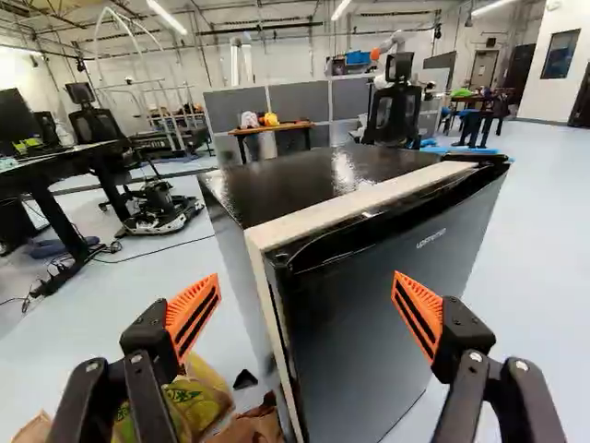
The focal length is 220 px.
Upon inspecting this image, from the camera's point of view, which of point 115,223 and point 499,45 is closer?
point 115,223

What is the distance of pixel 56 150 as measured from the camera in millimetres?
1344

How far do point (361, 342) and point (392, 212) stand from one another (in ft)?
0.629

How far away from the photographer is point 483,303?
3.480ft

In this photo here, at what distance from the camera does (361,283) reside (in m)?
0.254

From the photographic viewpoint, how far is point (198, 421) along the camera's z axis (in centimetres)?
68.2

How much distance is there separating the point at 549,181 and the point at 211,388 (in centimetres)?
347.5

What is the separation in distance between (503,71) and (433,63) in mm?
2168

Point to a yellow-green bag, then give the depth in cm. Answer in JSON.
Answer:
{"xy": [198, 401], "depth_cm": 68.0}

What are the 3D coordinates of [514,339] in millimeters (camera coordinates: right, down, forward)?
(871, 452, 890)

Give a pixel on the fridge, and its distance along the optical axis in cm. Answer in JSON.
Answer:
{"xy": [370, 324], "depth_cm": 30.7}

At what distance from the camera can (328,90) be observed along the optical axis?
114.41 inches

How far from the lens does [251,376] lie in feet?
2.802

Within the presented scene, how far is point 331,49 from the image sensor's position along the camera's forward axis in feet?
22.126

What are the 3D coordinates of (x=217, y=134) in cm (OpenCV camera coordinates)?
(-115.4, -126.4, 290.7)

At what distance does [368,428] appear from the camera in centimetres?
52.6

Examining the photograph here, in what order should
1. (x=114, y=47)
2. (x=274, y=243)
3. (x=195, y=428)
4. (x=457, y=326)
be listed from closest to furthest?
(x=457, y=326) → (x=274, y=243) → (x=195, y=428) → (x=114, y=47)

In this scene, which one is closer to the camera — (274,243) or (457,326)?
(457,326)

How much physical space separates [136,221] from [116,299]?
0.961 metres
